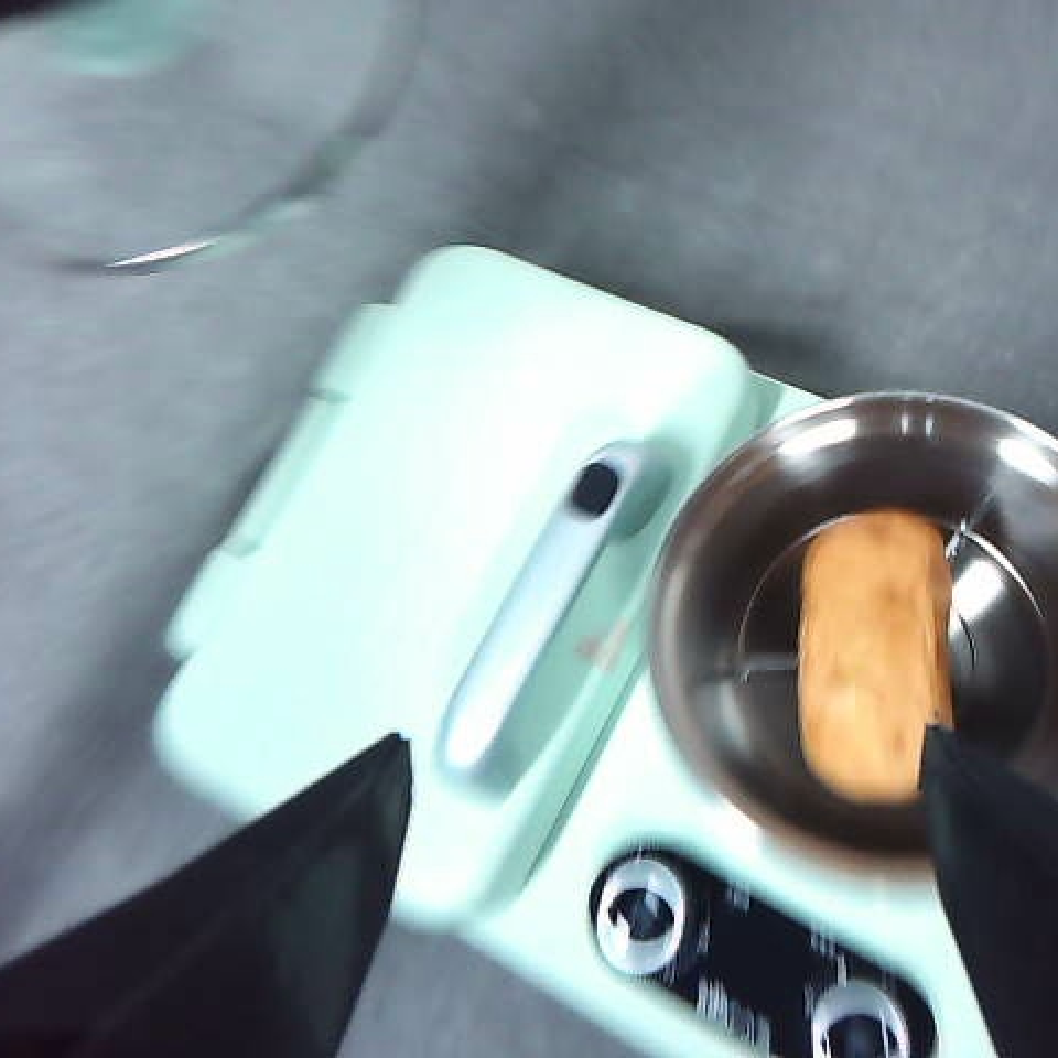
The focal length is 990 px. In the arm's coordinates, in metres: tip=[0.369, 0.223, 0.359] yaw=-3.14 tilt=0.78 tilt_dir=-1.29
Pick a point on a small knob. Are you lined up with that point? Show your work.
Small knob: pixel (856, 1023)
Going straight down, the gripper lands at: (820, 851)
Error right in the picture ≈ 0.002 m
Error up in the picture ≈ -0.051 m
Picture right, in the arm's axes = (cos(yaw), sin(yaw)) = (cos(-3.14), sin(-3.14)) = (-1.000, -0.002)
Picture up, in the arm's axes = (-sin(yaw), cos(yaw)) = (0.002, -1.000)
Move = error right × picture right + error up × picture up = 0.002 × (-1.000, -0.002) + (-0.051) × (0.002, -1.000) = (-0.002, 0.051) m
Target = tip + move = (0.369, 0.223) + (-0.002, 0.051) = (0.367, 0.274) m
Distance to move = √((-0.002)² + 0.051²) = 0.051 m
Lined up (within 0.02 m)? 0.051 ≥ 0.02, so no
